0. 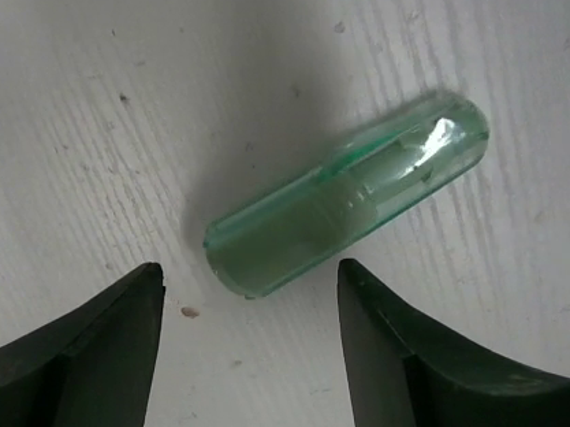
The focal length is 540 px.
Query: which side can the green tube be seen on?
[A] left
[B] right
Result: [B]
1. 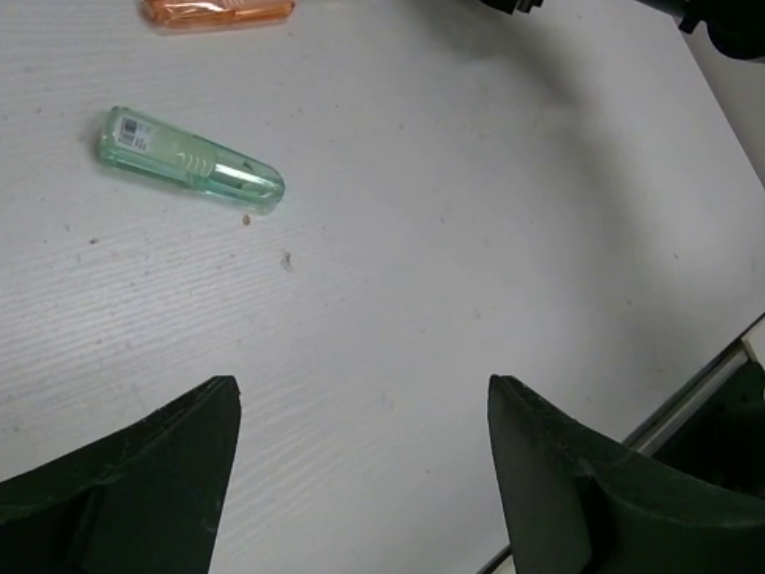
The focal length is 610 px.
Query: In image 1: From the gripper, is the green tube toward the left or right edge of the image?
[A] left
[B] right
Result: [A]
